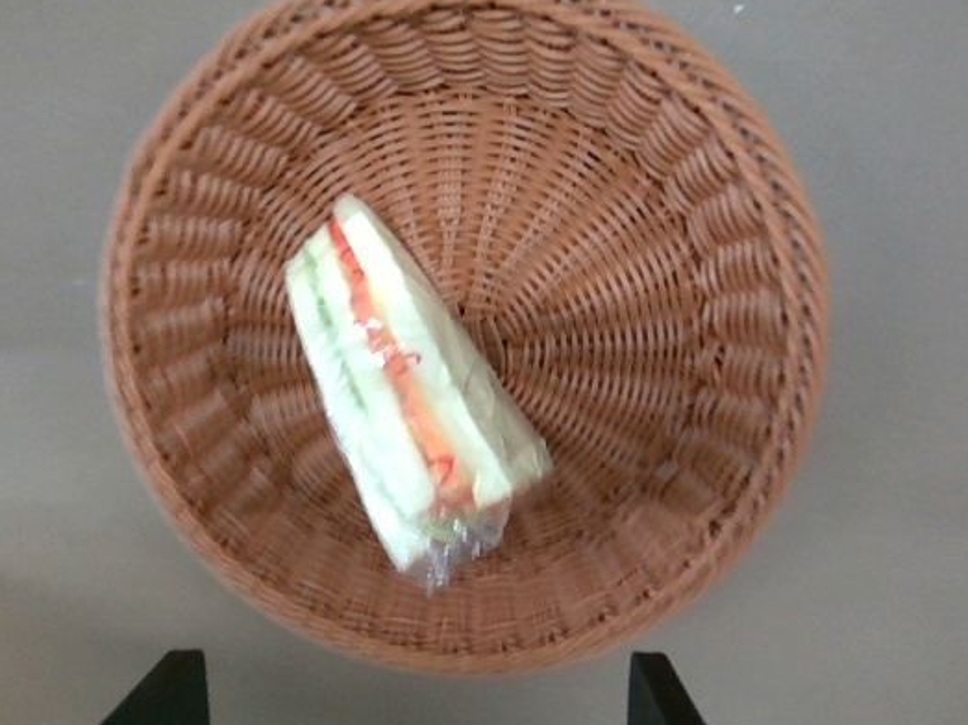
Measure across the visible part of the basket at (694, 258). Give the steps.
Real span: about 28.6 cm
Opposite edges: (104, 326), (826, 326)
Apparent span = 826 - 104 = 722 px
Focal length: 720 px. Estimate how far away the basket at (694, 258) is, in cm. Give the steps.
Depth = focal length * real span / apparent span = 720 * 28.6 / 722 = 28.5 cm
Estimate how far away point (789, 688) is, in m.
0.39
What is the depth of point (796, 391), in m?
0.28
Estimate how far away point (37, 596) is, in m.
0.40
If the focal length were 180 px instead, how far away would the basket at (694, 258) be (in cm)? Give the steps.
Depth = focal length * real span / apparent span = 180 * 28.6 / 722 = 7.1 cm
